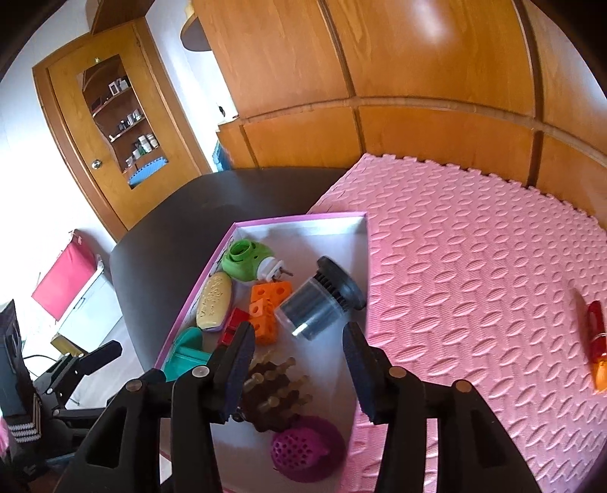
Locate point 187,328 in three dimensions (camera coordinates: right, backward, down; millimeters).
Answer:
(-113, -211, 65)

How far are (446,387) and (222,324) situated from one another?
0.20m

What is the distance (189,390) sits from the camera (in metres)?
0.06

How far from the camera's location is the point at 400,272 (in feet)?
0.76

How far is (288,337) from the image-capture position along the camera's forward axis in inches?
8.24

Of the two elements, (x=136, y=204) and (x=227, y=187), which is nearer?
(x=227, y=187)

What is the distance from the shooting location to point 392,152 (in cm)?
43.2

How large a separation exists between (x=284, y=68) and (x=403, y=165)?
35.8 centimetres

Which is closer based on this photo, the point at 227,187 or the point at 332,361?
the point at 332,361

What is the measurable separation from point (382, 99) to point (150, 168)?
2.21 m

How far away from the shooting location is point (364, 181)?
378 millimetres

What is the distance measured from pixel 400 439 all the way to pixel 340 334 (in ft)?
0.51

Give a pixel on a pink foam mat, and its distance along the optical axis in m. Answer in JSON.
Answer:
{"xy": [474, 265], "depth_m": 0.207}

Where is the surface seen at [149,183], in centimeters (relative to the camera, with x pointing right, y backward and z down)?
(-119.5, -151.0, -65.1)

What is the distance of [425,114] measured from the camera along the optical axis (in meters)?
0.32

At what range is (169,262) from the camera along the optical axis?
1.465ft

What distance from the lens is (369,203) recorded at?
1.076ft

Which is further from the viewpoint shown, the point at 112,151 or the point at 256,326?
the point at 112,151
